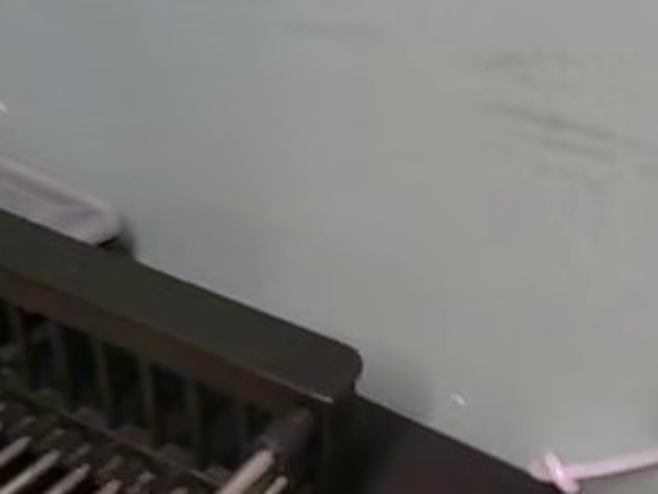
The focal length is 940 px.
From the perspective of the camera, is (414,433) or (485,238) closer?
(485,238)

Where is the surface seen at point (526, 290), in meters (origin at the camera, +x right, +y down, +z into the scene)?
(0.081, 0.018, 0.381)

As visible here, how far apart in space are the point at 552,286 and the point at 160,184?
0.22m

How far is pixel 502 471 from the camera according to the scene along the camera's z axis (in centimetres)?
41.3

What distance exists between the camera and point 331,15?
0.38m

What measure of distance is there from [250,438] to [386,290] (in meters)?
0.10

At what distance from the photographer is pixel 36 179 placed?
531mm

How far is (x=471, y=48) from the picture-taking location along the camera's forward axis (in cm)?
35.1

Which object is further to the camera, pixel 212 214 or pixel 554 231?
pixel 212 214

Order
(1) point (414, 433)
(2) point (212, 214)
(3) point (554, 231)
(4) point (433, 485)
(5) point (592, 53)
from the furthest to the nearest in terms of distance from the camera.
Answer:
(2) point (212, 214) > (1) point (414, 433) > (4) point (433, 485) > (3) point (554, 231) > (5) point (592, 53)

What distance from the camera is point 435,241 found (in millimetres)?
400

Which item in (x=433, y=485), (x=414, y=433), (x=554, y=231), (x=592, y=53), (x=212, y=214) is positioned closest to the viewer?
(x=592, y=53)

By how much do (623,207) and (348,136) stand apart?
125 mm

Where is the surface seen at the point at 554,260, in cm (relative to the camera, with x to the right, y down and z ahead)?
(9.0, 0.5, 36.6)

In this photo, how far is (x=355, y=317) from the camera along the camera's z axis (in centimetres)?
45.1

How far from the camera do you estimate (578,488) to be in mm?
401

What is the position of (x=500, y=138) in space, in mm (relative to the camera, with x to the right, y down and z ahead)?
(66, -42, 359)

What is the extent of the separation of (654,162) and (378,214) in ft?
0.43

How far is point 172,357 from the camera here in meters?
0.36

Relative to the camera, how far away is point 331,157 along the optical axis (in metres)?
0.42

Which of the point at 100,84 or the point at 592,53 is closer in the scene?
the point at 592,53

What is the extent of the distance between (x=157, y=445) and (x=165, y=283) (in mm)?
68

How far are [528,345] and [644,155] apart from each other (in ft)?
0.34
